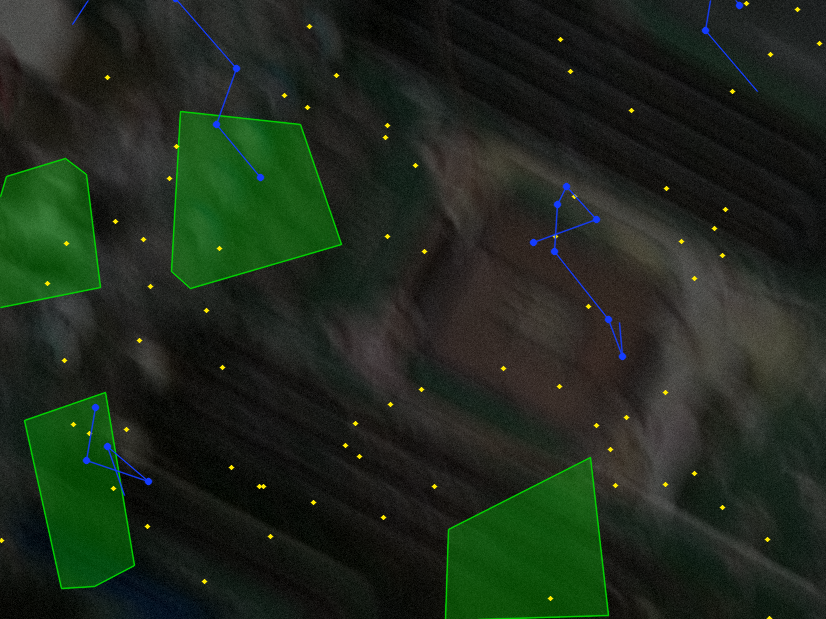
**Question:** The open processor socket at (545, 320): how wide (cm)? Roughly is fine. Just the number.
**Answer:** 6

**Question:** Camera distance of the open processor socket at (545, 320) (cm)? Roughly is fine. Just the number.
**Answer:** 21

